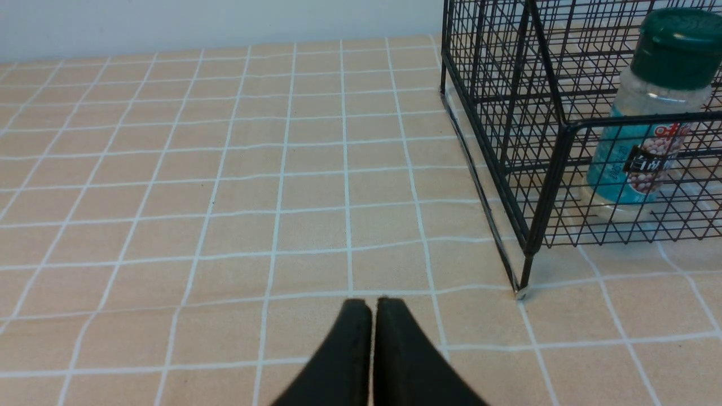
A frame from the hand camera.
What is the depth value of the surface at (475, 102)? Use a full sentence.
The surface at (475, 102) appears at a camera distance of 0.371 m.
Which one is more in the foreground, the surface at (186, 184) or the surface at (35, 112)? Use a full sentence.
Looking at the surface at (186, 184) and the surface at (35, 112), what sits nearer the lens is the surface at (186, 184).
What's the distance from my viewpoint to the surface at (194, 92)? Use a full sentence.
From the lens, the surface at (194, 92) is about 0.473 m away.
